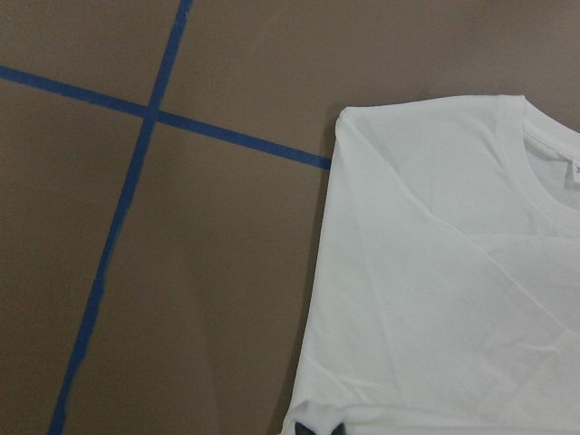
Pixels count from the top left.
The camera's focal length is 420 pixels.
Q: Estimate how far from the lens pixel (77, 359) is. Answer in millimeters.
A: 309 millimeters.
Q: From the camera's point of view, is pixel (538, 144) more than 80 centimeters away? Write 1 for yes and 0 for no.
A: 0
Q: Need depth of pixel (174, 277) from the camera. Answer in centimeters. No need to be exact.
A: 33 centimeters.
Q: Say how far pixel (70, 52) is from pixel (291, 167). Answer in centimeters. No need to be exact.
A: 20 centimeters.
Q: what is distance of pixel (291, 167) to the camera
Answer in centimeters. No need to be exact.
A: 35 centimeters.
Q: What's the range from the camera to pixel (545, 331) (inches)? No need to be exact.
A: 14 inches.
